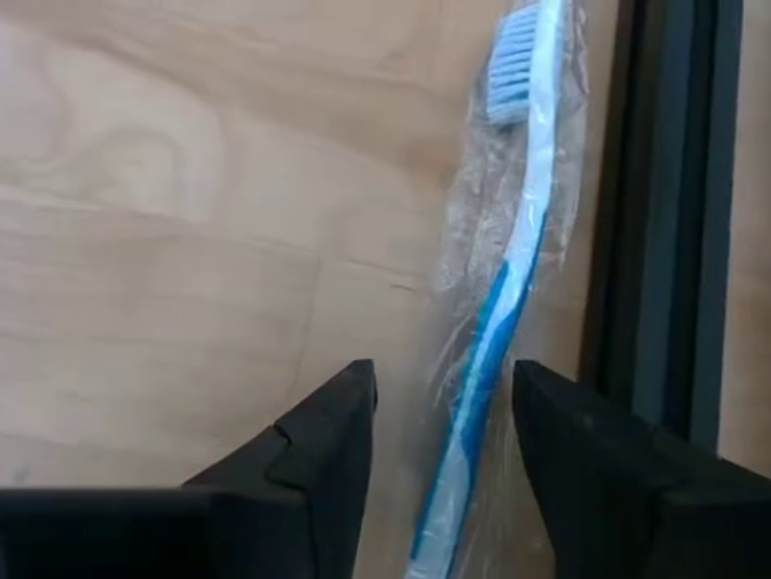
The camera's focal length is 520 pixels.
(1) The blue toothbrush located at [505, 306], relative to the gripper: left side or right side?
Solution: right
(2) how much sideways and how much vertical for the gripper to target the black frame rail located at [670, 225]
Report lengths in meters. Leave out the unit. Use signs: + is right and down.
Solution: [+0.044, -0.032]
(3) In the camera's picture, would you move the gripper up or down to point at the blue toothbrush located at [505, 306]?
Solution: up
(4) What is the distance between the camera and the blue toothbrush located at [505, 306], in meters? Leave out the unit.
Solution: 0.096
